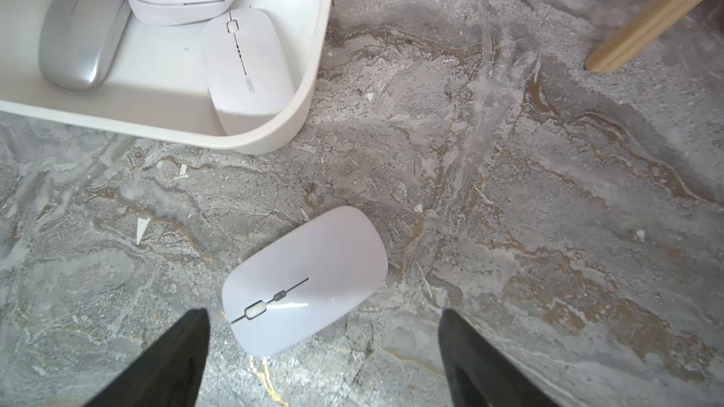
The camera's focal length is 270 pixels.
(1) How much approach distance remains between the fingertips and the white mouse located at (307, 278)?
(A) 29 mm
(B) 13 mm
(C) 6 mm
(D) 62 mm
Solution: D
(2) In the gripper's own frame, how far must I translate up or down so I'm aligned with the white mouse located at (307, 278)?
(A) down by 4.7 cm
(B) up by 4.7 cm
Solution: A
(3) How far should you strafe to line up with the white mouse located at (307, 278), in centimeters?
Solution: Left by 1.1 cm.
